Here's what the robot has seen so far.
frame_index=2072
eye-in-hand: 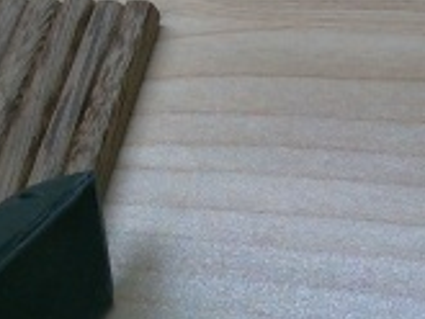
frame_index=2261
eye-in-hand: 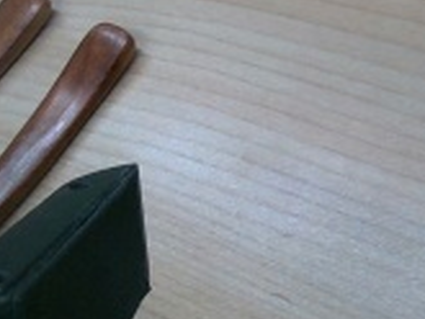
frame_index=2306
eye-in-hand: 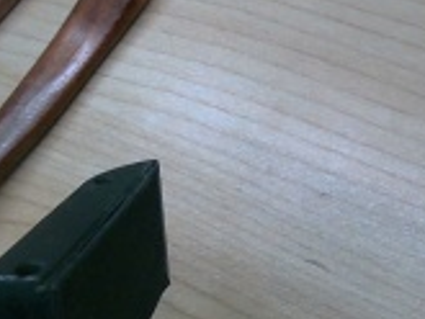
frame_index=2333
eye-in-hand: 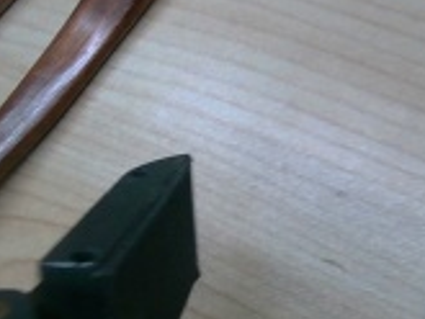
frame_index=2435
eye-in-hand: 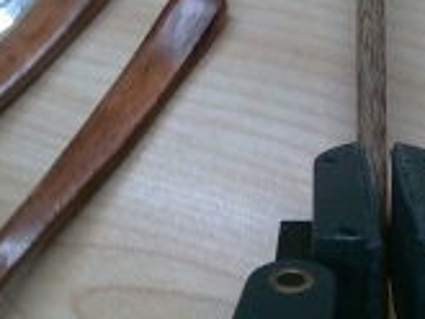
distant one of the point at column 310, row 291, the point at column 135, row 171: the point at column 135, row 171
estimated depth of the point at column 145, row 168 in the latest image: 14.2 centimeters
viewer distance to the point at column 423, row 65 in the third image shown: 12.3 centimeters
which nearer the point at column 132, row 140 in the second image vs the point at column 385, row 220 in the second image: the point at column 385, row 220 in the second image
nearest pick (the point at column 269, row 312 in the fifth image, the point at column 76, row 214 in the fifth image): the point at column 269, row 312 in the fifth image
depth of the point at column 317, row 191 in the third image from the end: 12.1 centimeters
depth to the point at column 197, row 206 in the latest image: 13.4 centimeters
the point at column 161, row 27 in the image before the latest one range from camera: 14.7 centimeters
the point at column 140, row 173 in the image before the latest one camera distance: 9.1 centimeters
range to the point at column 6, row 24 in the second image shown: 18.7 centimeters
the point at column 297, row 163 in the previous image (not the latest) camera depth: 12.3 centimeters
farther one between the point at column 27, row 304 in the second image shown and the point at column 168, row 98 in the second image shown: the point at column 168, row 98 in the second image shown
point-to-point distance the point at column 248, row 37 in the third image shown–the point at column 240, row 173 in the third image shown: 3.6 centimeters
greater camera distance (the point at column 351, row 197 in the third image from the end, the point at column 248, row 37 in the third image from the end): the point at column 248, row 37 in the third image from the end
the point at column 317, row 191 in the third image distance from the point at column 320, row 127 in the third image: 1.6 centimeters
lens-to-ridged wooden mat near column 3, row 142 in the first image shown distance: 11.5 centimeters
